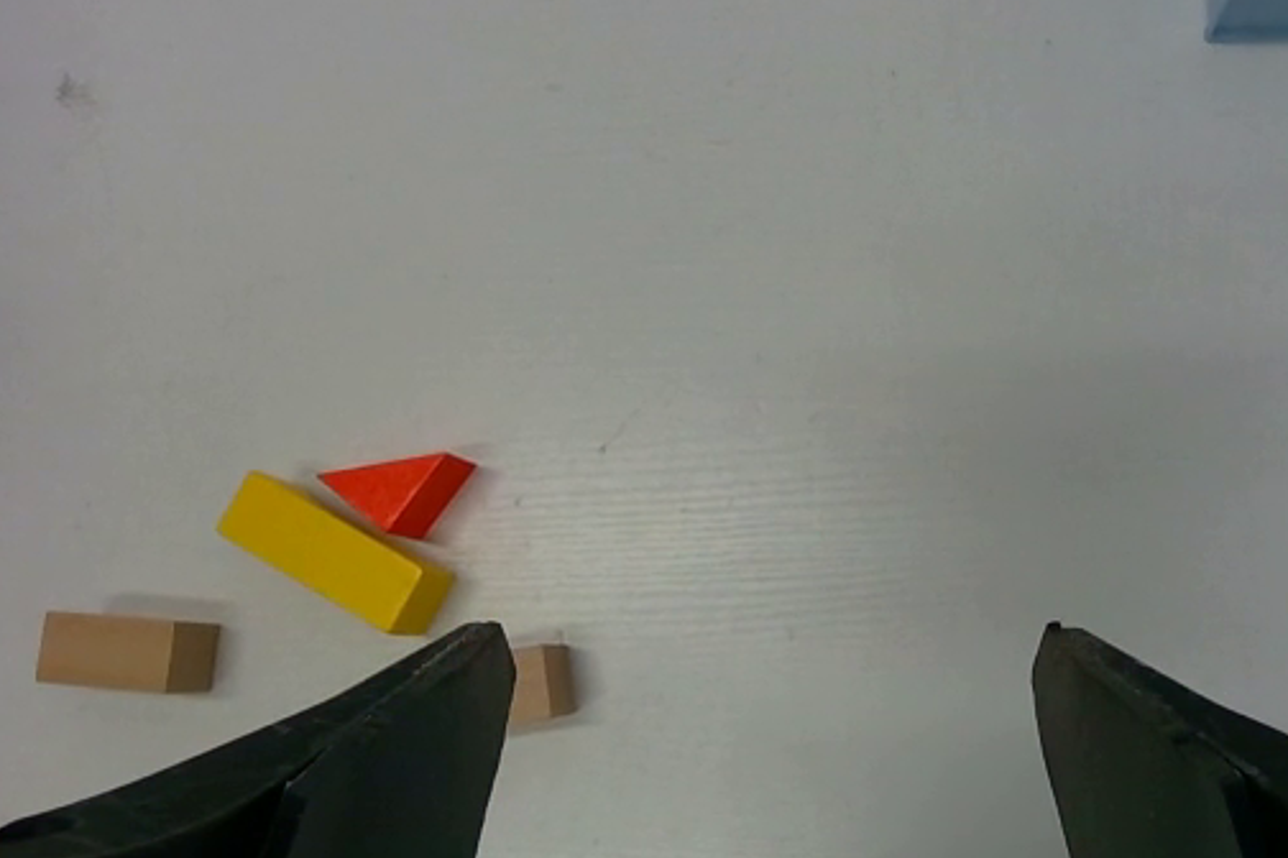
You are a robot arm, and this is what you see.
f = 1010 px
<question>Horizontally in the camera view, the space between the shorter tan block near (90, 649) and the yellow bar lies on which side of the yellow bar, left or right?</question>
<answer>Left</answer>
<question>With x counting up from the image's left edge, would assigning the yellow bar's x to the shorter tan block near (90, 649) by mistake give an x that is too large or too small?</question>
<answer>Too large</answer>
